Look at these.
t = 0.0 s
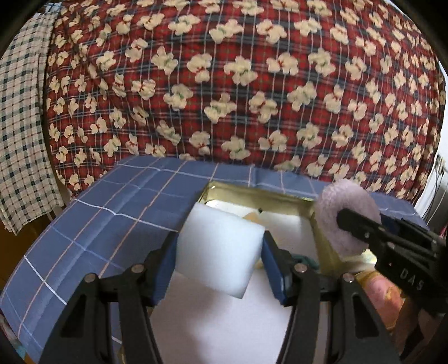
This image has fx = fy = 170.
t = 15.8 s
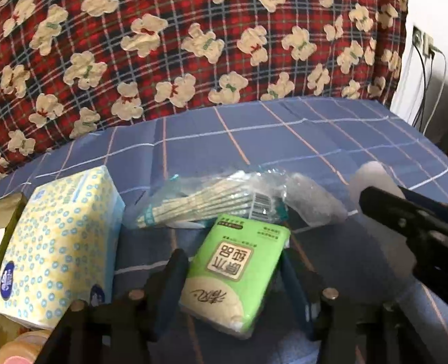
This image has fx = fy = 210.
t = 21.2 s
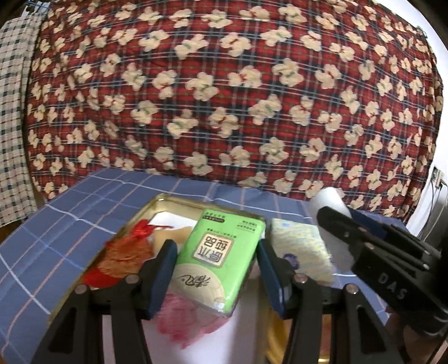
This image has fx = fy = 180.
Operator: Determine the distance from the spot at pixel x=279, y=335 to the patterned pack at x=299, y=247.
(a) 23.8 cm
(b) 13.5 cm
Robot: (b) 13.5 cm
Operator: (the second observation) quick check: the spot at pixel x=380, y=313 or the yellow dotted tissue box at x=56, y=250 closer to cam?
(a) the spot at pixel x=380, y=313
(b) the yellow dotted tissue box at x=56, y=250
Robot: (a) the spot at pixel x=380, y=313
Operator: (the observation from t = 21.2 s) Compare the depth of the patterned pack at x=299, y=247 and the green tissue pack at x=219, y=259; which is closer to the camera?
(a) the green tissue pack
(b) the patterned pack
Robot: (a) the green tissue pack
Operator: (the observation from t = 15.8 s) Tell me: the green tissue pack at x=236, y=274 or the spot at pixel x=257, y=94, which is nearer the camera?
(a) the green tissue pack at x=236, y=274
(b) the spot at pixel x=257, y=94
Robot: (a) the green tissue pack at x=236, y=274
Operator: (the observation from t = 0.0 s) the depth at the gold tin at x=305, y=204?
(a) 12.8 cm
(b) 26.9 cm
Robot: (b) 26.9 cm
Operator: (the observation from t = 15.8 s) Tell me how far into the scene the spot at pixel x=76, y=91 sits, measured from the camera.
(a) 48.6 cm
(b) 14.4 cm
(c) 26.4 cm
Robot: (c) 26.4 cm
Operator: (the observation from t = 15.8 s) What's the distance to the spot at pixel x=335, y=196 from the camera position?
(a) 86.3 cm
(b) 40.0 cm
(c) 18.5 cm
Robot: (c) 18.5 cm
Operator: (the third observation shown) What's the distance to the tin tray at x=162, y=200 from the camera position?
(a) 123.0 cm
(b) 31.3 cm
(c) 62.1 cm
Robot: (b) 31.3 cm
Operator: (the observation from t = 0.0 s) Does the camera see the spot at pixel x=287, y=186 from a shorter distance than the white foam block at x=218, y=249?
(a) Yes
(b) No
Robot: (b) No
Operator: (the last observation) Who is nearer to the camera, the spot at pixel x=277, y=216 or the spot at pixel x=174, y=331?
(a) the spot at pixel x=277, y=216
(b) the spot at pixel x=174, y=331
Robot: (b) the spot at pixel x=174, y=331
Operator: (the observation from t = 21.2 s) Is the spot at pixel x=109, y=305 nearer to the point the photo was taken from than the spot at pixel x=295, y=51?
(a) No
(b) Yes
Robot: (b) Yes
